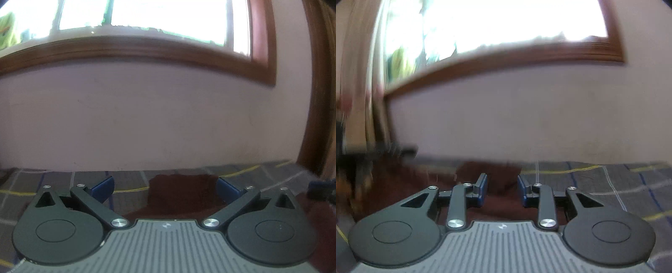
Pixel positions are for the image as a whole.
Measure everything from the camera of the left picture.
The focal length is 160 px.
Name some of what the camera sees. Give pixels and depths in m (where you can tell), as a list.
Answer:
- wood-framed window (146, 48)
- plain wall (146, 117): 0.457 m

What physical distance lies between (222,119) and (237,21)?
18.27 inches

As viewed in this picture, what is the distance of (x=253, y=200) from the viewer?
0.076 metres

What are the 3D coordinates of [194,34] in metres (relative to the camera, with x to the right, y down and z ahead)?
(0.102, -0.389, 0.468)

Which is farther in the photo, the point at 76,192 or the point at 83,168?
the point at 83,168

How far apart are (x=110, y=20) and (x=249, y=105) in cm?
61.0

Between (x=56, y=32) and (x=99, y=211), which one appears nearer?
(x=99, y=211)

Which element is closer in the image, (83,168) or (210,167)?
(83,168)

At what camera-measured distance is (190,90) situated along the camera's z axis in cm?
47.1

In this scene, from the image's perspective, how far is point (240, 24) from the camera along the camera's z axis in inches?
19.38

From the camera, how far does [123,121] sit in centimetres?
43.9

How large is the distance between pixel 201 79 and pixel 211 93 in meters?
0.064

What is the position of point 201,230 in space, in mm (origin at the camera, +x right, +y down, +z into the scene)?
(14, 37, 56)

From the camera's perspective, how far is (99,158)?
1.465 ft

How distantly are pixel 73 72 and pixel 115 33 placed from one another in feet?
0.592

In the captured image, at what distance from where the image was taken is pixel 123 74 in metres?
0.401

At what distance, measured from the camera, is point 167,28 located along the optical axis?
1.442ft

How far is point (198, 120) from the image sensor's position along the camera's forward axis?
0.508m
